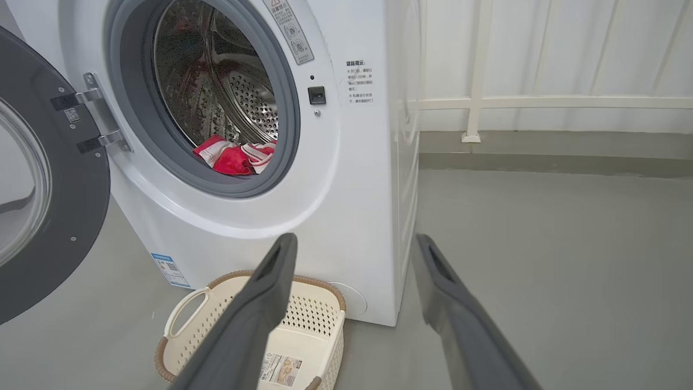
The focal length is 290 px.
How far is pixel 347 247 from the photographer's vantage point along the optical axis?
47.2cm

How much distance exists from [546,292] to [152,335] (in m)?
0.879

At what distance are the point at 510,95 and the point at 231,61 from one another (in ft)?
3.270

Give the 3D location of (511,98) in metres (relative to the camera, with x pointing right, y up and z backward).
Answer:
(0.613, 0.361, -1.060)

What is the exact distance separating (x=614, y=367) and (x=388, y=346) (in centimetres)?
38.2

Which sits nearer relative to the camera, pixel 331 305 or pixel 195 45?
pixel 331 305

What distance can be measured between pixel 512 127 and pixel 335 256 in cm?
111.7

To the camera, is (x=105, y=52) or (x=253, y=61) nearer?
(x=105, y=52)

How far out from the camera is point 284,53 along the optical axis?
0.354 meters

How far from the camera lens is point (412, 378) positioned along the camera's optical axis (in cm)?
49.2

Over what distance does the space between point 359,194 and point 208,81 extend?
552mm

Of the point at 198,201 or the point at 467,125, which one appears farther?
the point at 467,125

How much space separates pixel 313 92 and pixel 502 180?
2.872 feet

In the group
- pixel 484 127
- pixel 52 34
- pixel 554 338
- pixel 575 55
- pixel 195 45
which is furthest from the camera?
pixel 484 127

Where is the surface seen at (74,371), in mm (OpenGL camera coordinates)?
(-577, -375, -569)

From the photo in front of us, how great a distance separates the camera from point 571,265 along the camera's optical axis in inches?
26.04

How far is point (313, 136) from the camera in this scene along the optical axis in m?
0.402

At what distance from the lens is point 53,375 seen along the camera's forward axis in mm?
565

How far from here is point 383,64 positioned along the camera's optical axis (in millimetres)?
312

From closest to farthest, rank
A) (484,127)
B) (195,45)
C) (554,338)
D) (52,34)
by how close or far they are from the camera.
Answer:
(52,34) → (554,338) → (195,45) → (484,127)

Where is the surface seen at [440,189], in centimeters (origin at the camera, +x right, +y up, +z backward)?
(33.0, 1.8, -100.5)

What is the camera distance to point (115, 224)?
1.070m

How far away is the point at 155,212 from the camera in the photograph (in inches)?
22.70
